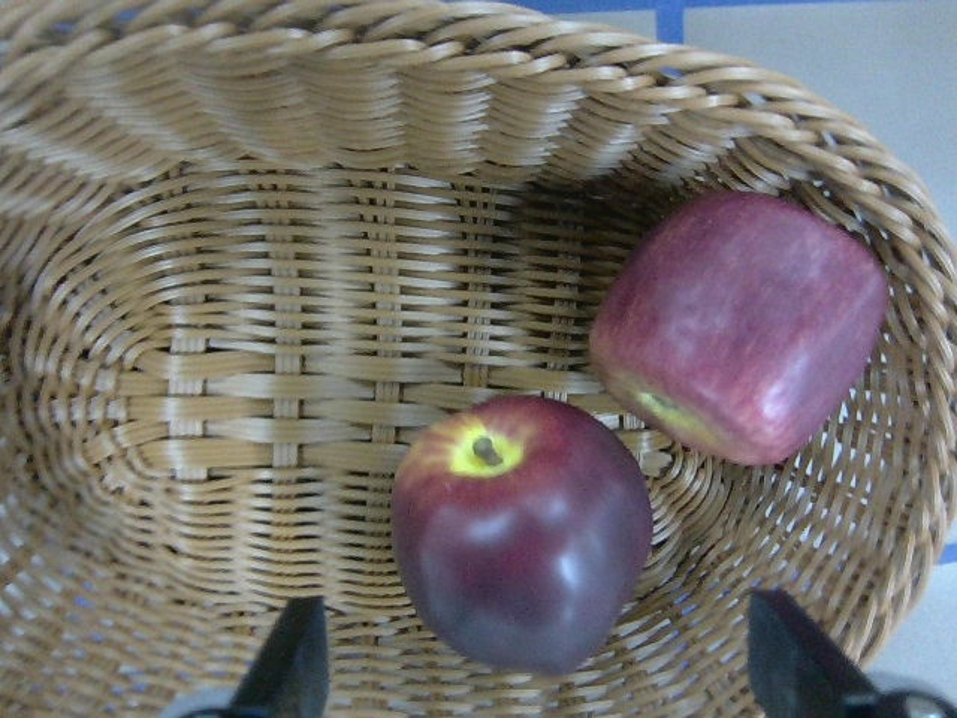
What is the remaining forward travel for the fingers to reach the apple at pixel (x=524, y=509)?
25mm.
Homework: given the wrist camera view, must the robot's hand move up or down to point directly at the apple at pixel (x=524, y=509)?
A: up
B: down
A
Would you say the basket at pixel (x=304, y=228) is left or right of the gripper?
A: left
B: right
A
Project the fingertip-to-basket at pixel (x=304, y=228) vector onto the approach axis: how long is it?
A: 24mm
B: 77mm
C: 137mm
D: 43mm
B
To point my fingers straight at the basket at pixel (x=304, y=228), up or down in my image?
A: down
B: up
B
